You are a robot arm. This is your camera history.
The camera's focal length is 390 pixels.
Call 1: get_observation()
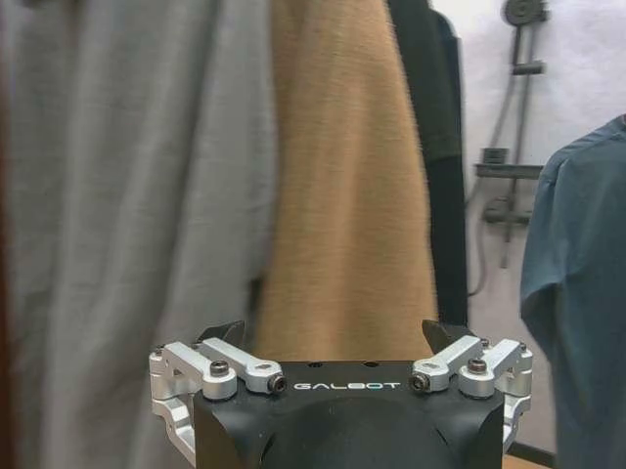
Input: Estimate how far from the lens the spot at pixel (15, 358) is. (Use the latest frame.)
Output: 27.8 centimetres
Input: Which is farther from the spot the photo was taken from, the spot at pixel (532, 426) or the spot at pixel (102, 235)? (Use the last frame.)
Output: the spot at pixel (532, 426)
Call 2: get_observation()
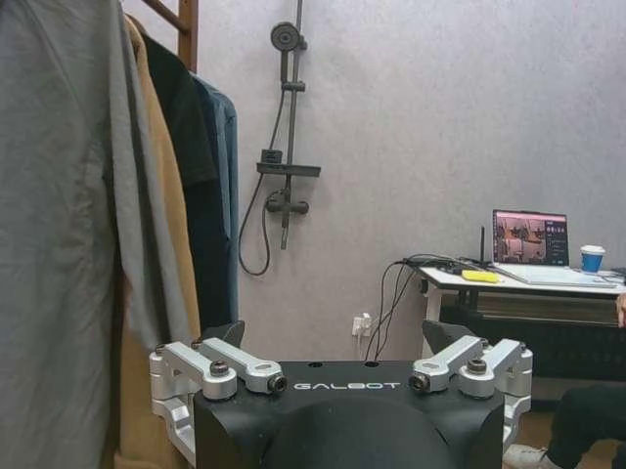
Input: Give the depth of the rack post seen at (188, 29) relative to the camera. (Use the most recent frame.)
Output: 95.2 centimetres
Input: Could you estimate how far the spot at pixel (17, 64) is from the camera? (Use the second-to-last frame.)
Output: 26.0 centimetres
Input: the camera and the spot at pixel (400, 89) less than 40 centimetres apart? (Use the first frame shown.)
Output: yes
